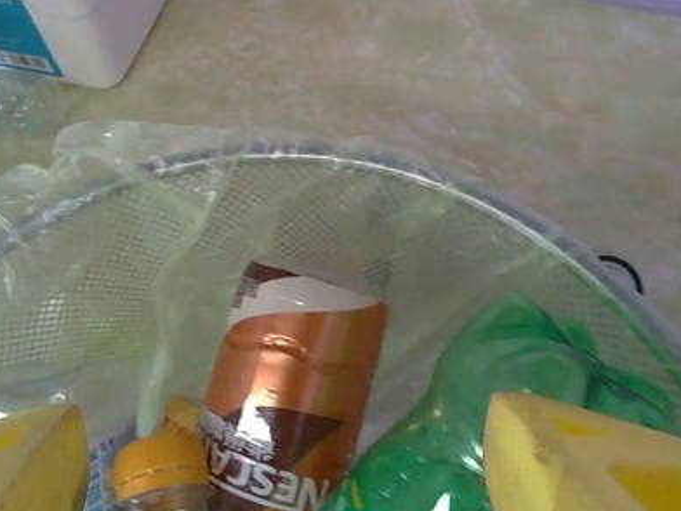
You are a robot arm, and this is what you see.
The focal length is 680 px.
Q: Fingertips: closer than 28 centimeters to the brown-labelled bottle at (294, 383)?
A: Yes
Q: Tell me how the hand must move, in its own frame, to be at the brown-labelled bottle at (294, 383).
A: Right by 0.6 centimeters, down by 8.8 centimeters and forward by 10.6 centimeters
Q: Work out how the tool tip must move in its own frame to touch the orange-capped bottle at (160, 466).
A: Left by 3.7 centimeters, down by 10.3 centimeters and forward by 8.4 centimeters
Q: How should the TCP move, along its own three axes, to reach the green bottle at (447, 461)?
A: Right by 4.5 centimeters, down by 7.4 centimeters and forward by 6.0 centimeters
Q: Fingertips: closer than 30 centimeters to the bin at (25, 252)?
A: Yes
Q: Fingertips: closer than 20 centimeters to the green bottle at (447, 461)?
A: Yes
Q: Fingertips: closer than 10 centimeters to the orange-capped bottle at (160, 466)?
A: No
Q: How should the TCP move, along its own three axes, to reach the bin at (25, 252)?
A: Left by 8.2 centimeters, down by 4.5 centimeters and forward by 11.8 centimeters
